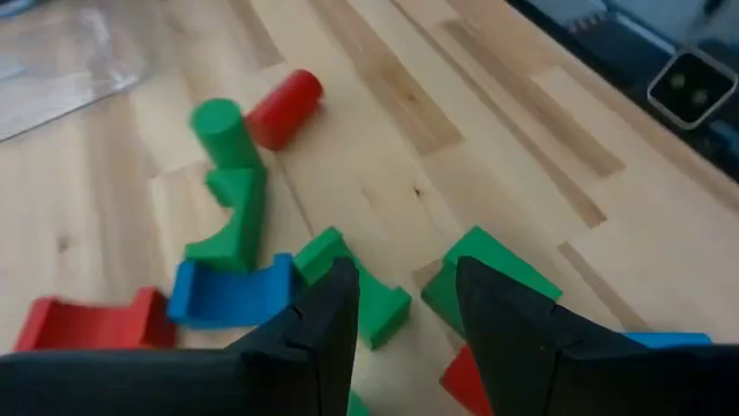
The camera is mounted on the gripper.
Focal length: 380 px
forward reach from the fingertips to the green cylinder: 119 mm
the green cylinder L/R of the fingertips: left
EE-frame delta to the small red arch block at pixel (67, 325): 169 mm to the left, 65 mm down, 63 mm forward
